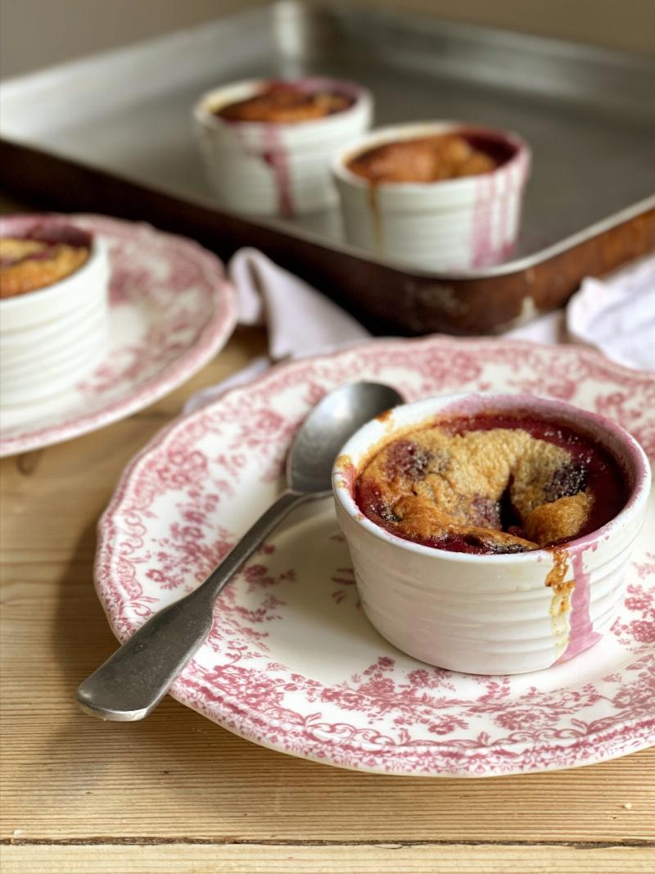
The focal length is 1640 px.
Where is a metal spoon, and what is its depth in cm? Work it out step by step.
Location: (194, 610)
Endpoints: (102, 717), (377, 385)
Apparent span = sqrt((377 - 102)**2 + (717 - 385)**2) = 431 px
Physical span ~ 12.6 cm
Distance = focal length * physical span / apparent span = 1640 * 12.6 / 431 = 47.9 cm
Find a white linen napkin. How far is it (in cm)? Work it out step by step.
Location: (282, 318)
Endpoints: (185, 404), (328, 299)
Apparent span = sqrt((328 - 185)**2 + (404 - 299)**2) = 177 px
Physical span ~ 7.4 cm
Distance = focal length * physical span / apparent span = 1640 * 7.4 / 177 = 68.6 cm
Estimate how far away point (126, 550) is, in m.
0.51
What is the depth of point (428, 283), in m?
0.64
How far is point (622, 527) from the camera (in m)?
0.46
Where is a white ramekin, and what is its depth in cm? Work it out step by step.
Location: (435, 206)
Endpoints: (341, 202), (521, 206)
Apparent span = sqrt((521 - 341)**2 + (206 - 202)**2) = 180 px
Physical span ~ 7.9 cm
Distance = focal length * physical span / apparent span = 1640 * 7.9 / 180 = 72.0 cm
